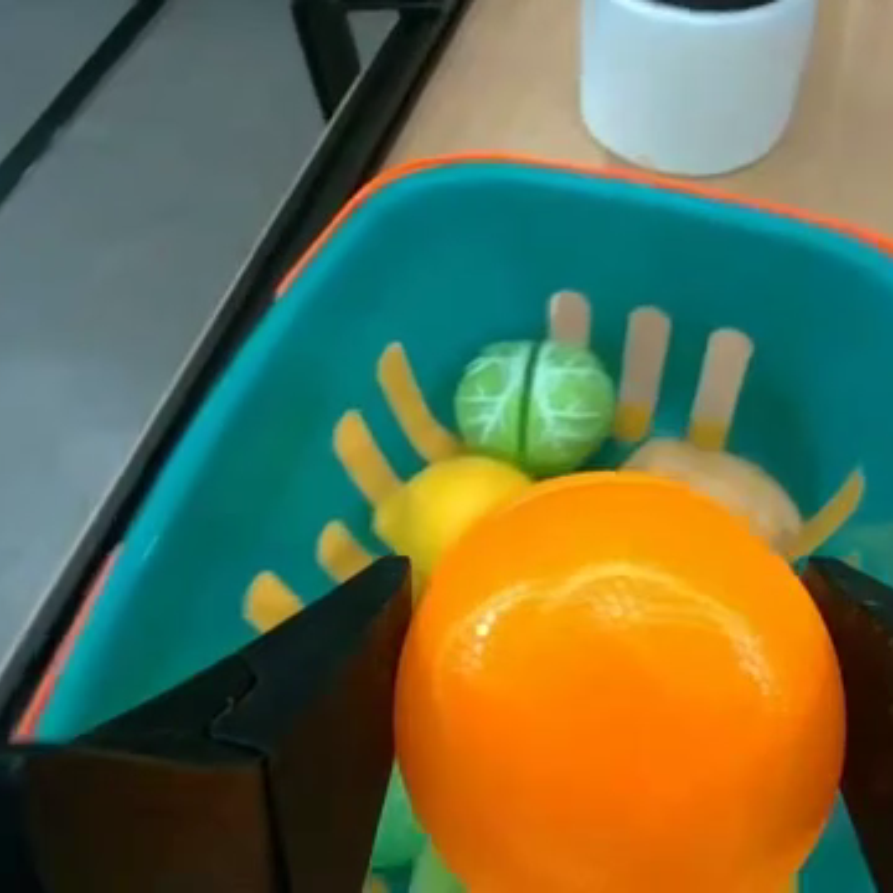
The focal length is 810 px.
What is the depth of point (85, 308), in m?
1.465
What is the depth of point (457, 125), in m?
0.375
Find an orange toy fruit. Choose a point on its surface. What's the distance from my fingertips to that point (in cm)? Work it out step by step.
Where the fingertips would meet: pixel (612, 595), depth ≈ 11.0 cm
Orange toy fruit: pixel (621, 715), depth ≈ 7.7 cm
Ahead = object depth - fingertip depth = 7.7 - 11.0 = -3.3 cm
Right of the fingertips ≈ -0.2 cm
Down from the fingertips ≈ 0.6 cm
Total distance = √(ahead² + right² + down²) = √((-3.3)² + (-0.2)² + 0.6²) = 3.4 cm
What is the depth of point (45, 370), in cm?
140.1
